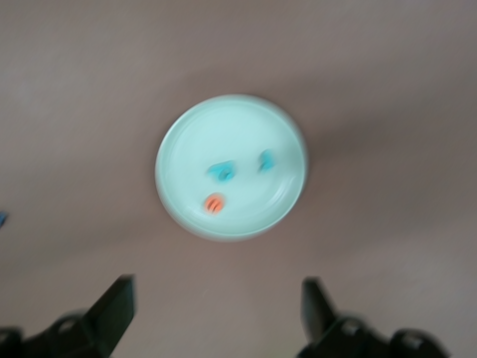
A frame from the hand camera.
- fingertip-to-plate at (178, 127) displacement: left: 65 millimetres, up: 102 millimetres and forward: 212 millimetres
